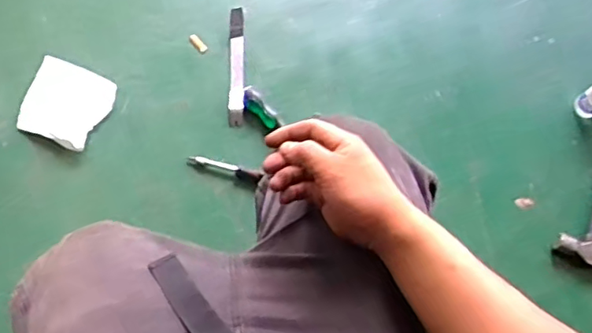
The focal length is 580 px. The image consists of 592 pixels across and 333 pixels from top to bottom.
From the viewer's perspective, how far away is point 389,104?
102.2 cm

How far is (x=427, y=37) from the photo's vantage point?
107.4cm

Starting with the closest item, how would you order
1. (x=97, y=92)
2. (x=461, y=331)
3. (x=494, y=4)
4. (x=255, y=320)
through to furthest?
1. (x=461, y=331)
2. (x=255, y=320)
3. (x=97, y=92)
4. (x=494, y=4)

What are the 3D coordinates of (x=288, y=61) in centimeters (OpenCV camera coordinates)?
(-1.5, -19.3, 106.0)

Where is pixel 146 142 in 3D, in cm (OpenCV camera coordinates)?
(-25.7, -4.2, 96.6)

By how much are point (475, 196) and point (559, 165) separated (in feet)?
0.457

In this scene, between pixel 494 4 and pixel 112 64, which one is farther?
pixel 494 4

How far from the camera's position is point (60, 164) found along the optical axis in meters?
0.930

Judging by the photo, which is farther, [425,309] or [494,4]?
[494,4]

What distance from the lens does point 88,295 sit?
0.608 meters

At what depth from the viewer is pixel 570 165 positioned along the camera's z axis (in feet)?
3.210

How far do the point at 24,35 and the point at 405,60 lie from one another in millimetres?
676

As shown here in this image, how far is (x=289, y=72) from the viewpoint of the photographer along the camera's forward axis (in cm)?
105.8

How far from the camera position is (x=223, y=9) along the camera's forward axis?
105.7 cm

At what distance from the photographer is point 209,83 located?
1.009 metres

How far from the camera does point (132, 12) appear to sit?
1035mm

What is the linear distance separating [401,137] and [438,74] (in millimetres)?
132

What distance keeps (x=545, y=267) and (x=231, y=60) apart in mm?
637

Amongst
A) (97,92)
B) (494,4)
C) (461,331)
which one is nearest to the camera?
(461,331)

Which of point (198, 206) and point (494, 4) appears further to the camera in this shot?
point (494, 4)

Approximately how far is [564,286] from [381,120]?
404 millimetres

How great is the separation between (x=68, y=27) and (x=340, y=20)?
489 millimetres

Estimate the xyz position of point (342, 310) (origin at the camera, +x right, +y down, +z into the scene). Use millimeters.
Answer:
(42, 134, 541)
